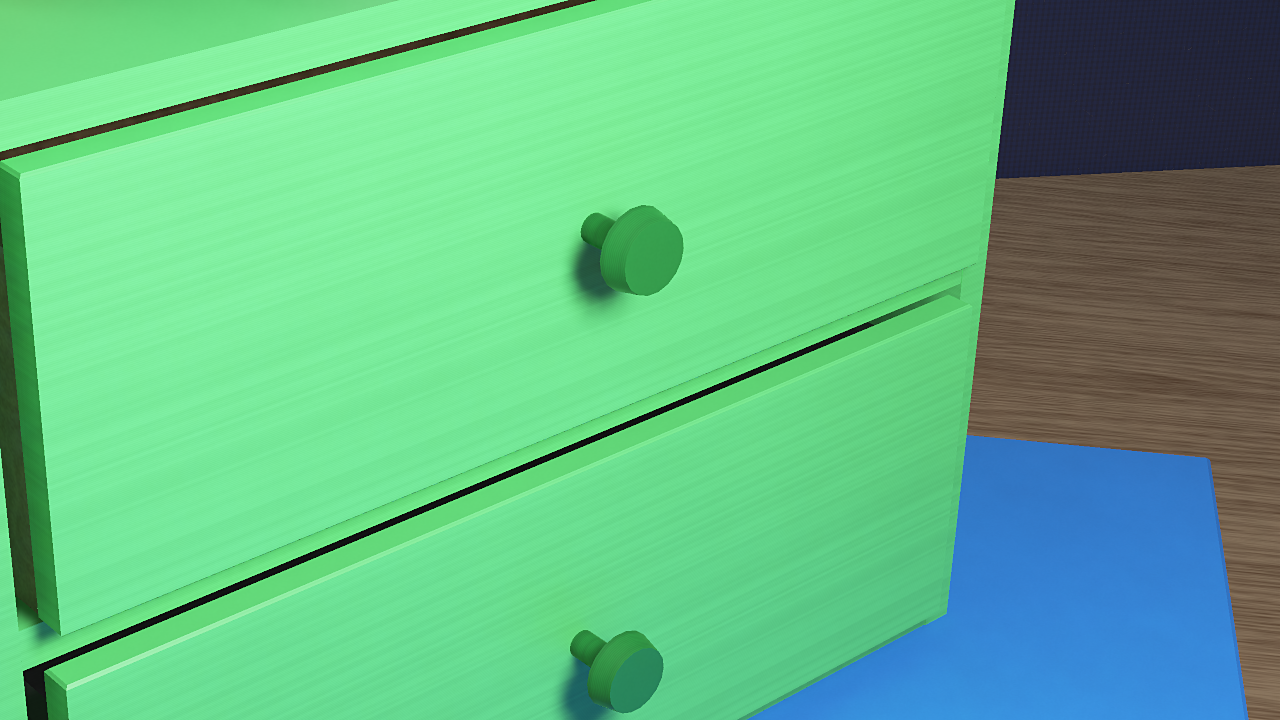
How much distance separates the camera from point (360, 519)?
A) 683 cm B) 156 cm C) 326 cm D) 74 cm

D) 74 cm

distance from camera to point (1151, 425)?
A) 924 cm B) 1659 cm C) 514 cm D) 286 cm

D) 286 cm

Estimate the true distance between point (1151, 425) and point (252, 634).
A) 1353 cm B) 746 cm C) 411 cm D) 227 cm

D) 227 cm

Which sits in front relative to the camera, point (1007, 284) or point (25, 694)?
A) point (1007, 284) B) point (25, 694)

B) point (25, 694)

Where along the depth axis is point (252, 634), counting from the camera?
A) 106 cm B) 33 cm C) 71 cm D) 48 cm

C) 71 cm

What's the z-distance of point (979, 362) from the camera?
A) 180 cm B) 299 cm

B) 299 cm

